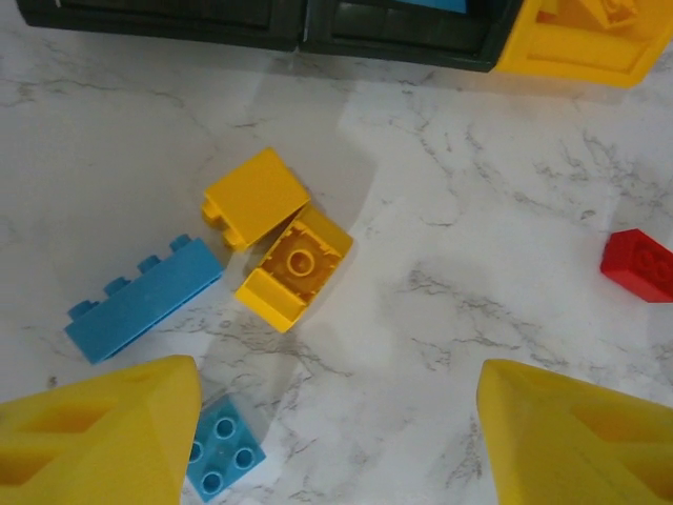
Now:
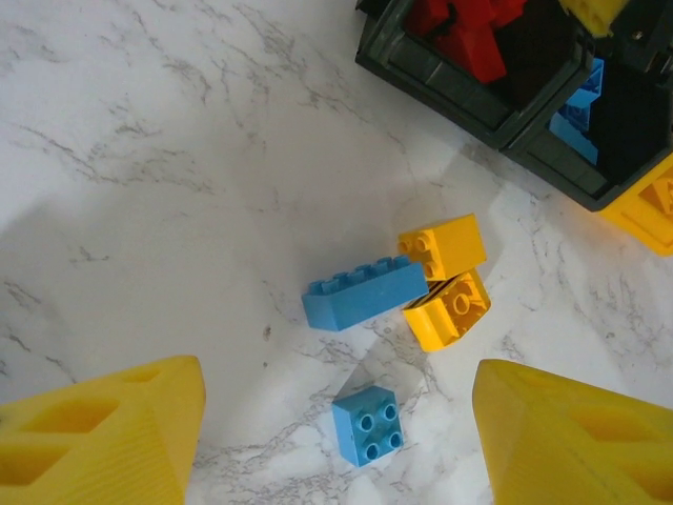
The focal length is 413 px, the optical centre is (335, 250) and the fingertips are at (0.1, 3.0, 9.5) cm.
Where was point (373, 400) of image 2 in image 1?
[204, 420]
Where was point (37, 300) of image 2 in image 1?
out of view
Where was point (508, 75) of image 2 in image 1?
out of view
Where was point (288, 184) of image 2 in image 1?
[22, 205]
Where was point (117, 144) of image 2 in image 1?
out of view
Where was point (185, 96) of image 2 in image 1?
out of view
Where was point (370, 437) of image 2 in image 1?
[210, 464]
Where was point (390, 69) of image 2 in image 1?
[71, 14]
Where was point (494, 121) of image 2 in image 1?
[263, 16]
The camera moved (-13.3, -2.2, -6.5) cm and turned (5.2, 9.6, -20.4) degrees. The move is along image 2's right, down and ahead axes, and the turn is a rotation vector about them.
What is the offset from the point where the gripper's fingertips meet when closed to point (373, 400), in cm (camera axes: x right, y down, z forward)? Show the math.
In image 1: (204, 420)
Lens distortion: small
Corrected for the turn = (204, 420) rotated by (-5.2, -9.6, 20.4) degrees = (50, 404)
Parallax in x = 50 - 373 = -323 px
Pixels from centre = 50 - 335 = -285 px
Depth = (focal length * move right - pixels from centre * move ahead) / parallax = (413 * (-13.3) - (-285) * (-6.5)) / (-323) = (-5492.9 - 1852.5) / (-323) = -7345.4 / (-323) = 22.7 cm
Right of the camera = (x - centre x) * depth / focal length = (373 - 335) * 22.7 / 413 = 2.1 cm
Down from the camera = (y - centre y) * depth / focal length = (400 - 250) * 22.7 / 413 = 8.2 cm
From the fingertips = (right, down, depth) - fingertips = (2.1, 8.2, 22.7) - (0.1, 3.0, 9.5) = (2.0, 5.2, 13.2) cm
Between the fingers? no
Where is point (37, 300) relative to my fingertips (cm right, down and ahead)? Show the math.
In image 1: out of view, so can't triangulate
Depth: about 17.0 cm
Right of the camera = (x - centre x) * depth / focal length = (37 - 335) * 17.0 / 413 = -12.3 cm
Down from the camera = (y - centre y) * depth / focal length = (300 - 250) * 17.0 / 413 = 2.1 cm
From the fingertips = (right, down, depth) - fingertips = (-12.3, 2.1, 17.0) - (0.1, 3.0, 9.5) = (-12.4, -0.9, 7.5) cm
Between the fingers? no
